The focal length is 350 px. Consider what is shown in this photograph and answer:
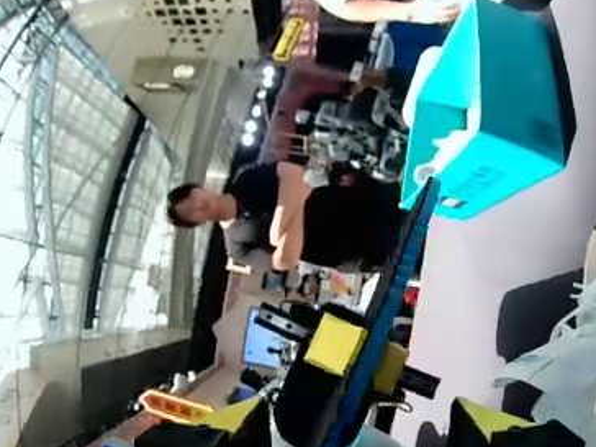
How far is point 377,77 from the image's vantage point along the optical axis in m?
4.05

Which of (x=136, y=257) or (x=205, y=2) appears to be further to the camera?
(x=136, y=257)

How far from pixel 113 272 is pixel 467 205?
6561 millimetres

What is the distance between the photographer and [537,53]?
0.40 meters

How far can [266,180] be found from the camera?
146.5 centimetres

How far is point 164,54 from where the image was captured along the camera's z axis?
19.493 ft

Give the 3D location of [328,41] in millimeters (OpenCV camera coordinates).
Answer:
(392, -3209, 5454)

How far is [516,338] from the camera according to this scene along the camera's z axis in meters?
0.39

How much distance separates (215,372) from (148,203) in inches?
146.76

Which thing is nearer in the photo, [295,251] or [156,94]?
[295,251]

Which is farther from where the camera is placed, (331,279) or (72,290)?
(72,290)

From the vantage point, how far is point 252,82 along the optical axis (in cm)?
606.8

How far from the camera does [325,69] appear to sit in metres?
5.60

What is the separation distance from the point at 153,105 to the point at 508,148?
7047 millimetres

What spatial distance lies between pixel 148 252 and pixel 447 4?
6862 mm

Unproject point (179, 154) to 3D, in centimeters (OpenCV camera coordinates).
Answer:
(-240.0, -141.5, 656.9)

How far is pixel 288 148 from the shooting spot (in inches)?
231.66

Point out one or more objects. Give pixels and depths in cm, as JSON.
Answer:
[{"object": "teal cardboard shoebox", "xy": [493, 118], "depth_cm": 36.5}]
